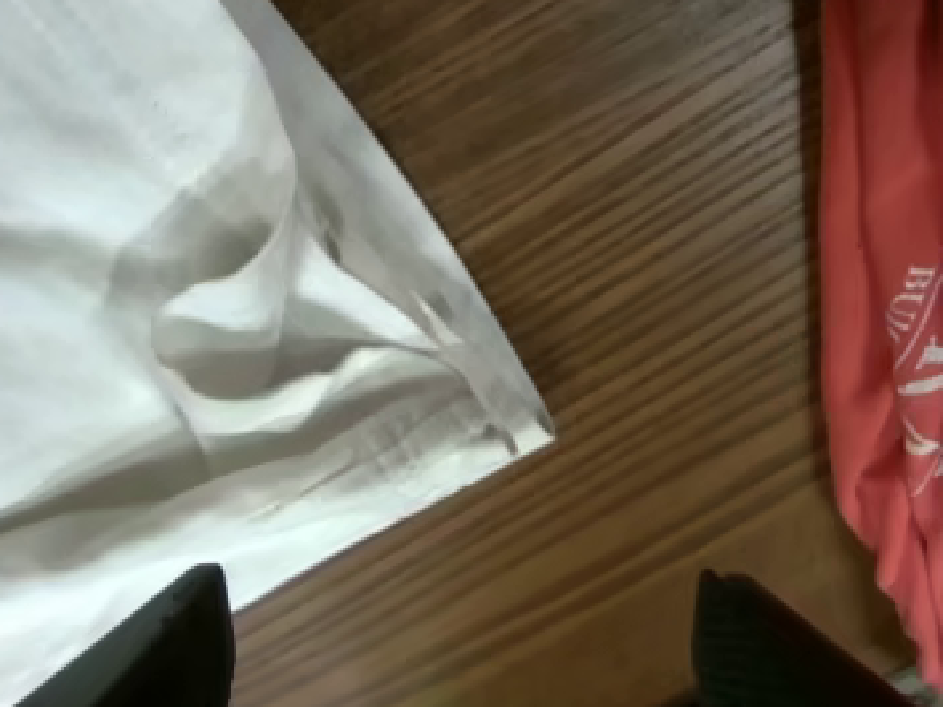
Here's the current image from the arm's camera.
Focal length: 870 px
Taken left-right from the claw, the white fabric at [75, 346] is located 8.5 cm left.
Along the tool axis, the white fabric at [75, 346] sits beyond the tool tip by 8.6 cm.
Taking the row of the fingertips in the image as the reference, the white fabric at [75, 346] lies above it.
